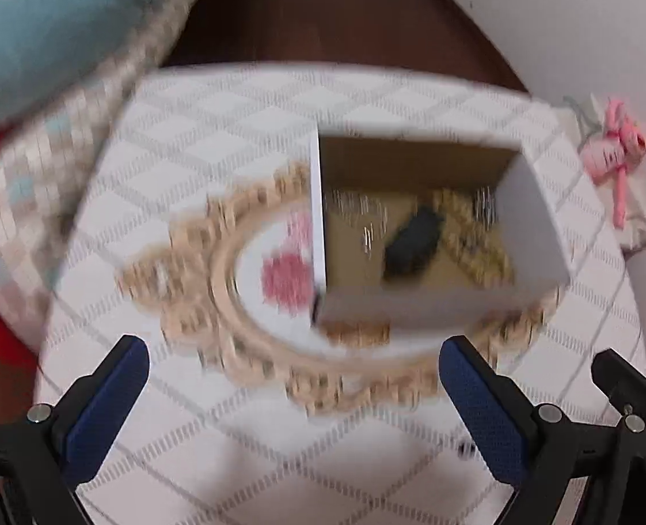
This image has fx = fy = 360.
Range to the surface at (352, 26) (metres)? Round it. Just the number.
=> 1.24
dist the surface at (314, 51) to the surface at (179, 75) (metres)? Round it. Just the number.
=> 0.95
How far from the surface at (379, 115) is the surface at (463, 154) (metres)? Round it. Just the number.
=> 0.12
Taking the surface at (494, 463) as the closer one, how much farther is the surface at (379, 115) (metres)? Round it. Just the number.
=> 0.27
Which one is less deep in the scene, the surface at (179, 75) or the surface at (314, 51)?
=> surface at (179, 75)
